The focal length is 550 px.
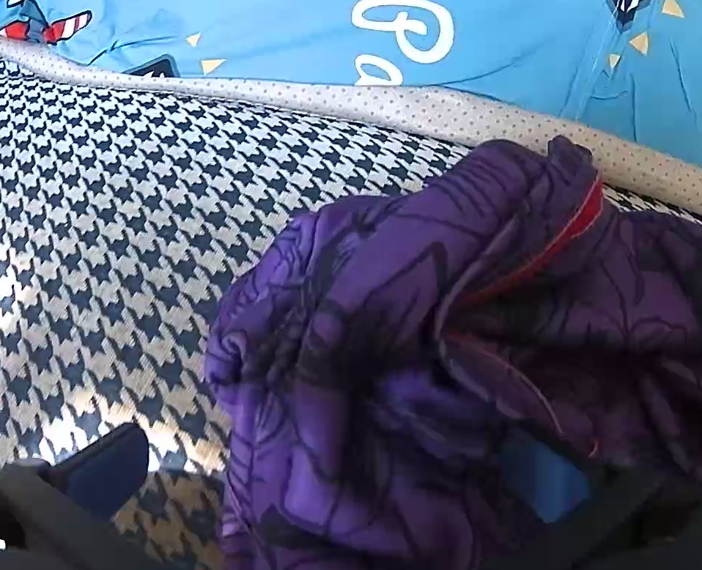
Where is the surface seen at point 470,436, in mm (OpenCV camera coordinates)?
(40, 50, 173)

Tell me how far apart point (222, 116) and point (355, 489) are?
0.363 m

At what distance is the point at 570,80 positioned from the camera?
0.407 m

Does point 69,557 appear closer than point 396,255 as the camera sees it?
Yes

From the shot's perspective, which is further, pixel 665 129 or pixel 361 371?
pixel 665 129

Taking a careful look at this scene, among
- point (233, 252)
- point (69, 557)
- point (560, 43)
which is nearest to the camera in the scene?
point (69, 557)

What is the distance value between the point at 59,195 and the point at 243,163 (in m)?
0.141

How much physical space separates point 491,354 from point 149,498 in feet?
0.552

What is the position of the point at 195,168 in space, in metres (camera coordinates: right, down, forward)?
(-0.114, -0.087, 0.387)

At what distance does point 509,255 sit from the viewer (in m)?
0.175

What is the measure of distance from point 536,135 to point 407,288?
30.8 centimetres

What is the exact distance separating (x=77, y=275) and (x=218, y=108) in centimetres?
21.0

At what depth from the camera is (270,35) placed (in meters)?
0.434

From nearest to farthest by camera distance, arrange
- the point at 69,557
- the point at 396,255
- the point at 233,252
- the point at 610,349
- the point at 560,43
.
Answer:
1. the point at 69,557
2. the point at 396,255
3. the point at 610,349
4. the point at 233,252
5. the point at 560,43

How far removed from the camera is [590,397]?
21.8cm

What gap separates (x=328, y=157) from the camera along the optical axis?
0.404m

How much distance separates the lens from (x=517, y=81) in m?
0.418

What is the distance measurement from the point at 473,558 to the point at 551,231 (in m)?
0.116

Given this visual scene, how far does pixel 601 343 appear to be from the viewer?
207 mm

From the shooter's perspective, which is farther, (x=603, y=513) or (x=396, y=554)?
(x=396, y=554)

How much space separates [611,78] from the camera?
0.395m

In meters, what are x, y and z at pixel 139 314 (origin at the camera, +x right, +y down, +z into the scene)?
(-0.122, 0.017, 0.299)

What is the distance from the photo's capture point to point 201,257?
0.331 metres
